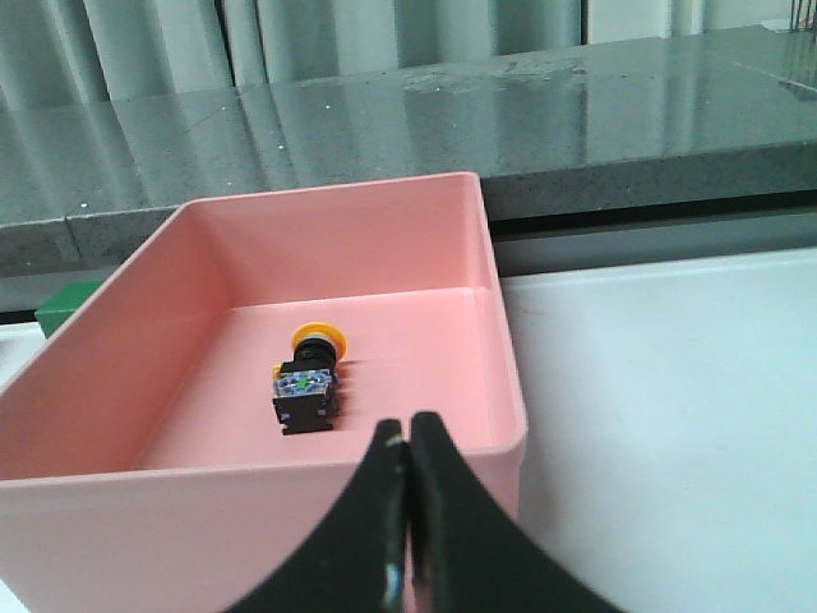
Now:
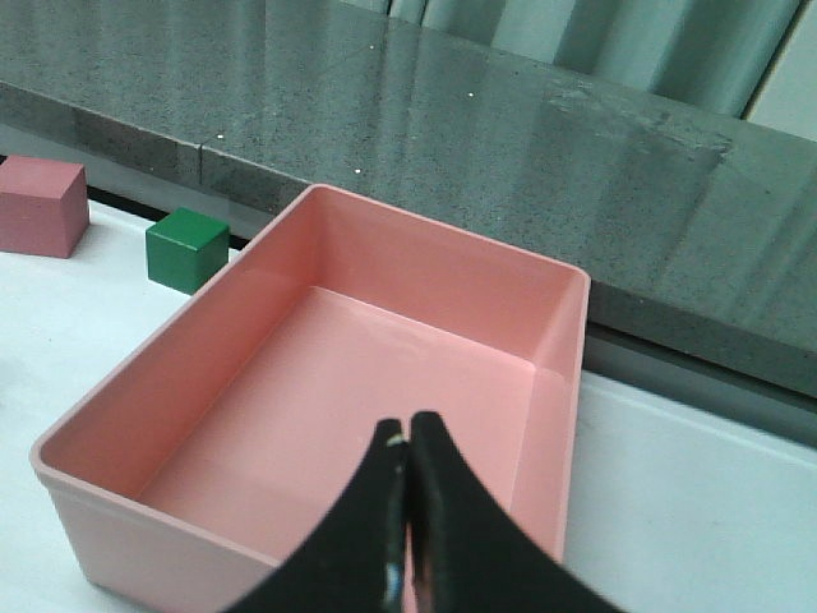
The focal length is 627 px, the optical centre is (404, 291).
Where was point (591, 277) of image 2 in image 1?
[480, 175]
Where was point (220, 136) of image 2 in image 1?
[86, 204]
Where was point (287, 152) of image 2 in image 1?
[156, 195]
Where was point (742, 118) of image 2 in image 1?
[582, 44]
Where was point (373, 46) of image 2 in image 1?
[225, 107]
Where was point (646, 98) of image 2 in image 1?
[492, 60]
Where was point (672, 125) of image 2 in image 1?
[521, 67]
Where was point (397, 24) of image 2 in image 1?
[245, 88]
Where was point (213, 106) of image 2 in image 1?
[74, 190]
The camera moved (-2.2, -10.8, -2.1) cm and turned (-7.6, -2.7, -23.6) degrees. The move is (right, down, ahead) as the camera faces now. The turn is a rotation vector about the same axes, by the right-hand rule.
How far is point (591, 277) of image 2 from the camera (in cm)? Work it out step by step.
In image 1: (480, 175)
Lens distortion: small
Corrected for the turn = (480, 175) rotated by (7.6, 2.7, 23.6) degrees = (571, 136)
Parallax in y = 136 - 277 = -141 px
Pixels from centre = 136 - 291 = -155 px
Depth = (focal length * move down - pixels from centre * move ahead) / parallax = (627 * (-10.8) - (-155) * (-2.1)) / (-141) = (-6771.6 - 325.5) / (-141) = -7097.1 / (-141) = 50.3 cm
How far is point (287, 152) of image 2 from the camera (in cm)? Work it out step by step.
In image 1: (156, 195)
Lens distortion: small
Corrected for the turn = (156, 195) rotated by (7.6, 2.7, 23.6) degrees = (257, 23)
Parallax in y = 23 - 152 = -129 px
Pixels from centre = 23 - 291 = -268 px
Depth = (focal length * move down - pixels from centre * move ahead) / parallax = (627 * (-10.8) - (-268) * (-2.1)) / (-129) = (-6771.6 - 562.8) / (-129) = -7334.4 / (-129) = 56.9 cm
